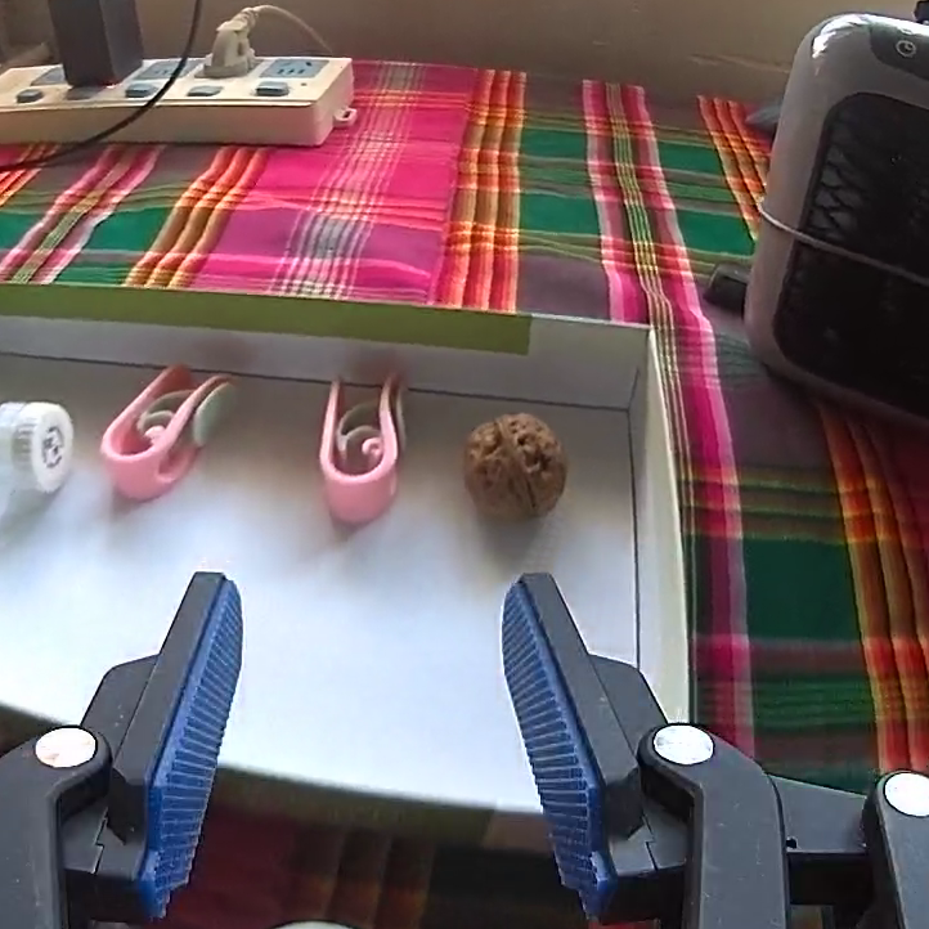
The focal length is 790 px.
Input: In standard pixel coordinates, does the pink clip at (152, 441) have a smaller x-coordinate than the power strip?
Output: Yes.
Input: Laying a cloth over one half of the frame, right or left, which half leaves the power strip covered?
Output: Left.
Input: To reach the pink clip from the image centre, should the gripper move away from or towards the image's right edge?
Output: Away from.
